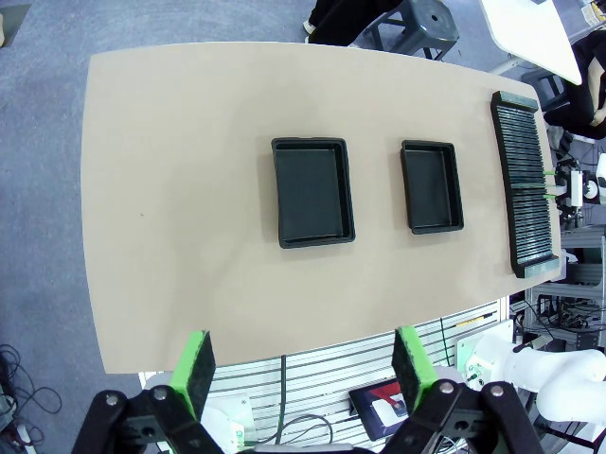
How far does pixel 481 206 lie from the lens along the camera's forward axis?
0.730 metres

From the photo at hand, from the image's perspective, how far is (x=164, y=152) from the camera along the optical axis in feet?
1.784

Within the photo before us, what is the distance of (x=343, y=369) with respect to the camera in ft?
2.538

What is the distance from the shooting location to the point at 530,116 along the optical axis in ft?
2.551

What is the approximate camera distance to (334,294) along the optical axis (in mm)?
624

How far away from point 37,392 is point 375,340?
159.5cm

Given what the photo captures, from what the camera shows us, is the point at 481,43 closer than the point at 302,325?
No

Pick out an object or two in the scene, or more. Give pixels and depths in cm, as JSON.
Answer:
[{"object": "rack", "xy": [525, 180], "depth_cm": 75.8}]

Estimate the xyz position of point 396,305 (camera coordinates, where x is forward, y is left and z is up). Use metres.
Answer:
(0.659, -0.188, -0.151)

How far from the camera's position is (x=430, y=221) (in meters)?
0.686

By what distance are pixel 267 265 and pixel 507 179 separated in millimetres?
626

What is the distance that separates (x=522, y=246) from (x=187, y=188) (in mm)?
786

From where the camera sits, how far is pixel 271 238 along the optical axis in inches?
23.36

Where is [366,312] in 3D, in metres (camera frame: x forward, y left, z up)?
(0.641, -0.124, -0.159)

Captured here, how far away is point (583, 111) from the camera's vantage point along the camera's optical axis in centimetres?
150.9

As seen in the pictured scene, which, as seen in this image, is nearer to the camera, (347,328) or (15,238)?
(347,328)

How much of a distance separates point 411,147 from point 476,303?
0.395 meters

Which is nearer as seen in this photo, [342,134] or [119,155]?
[119,155]
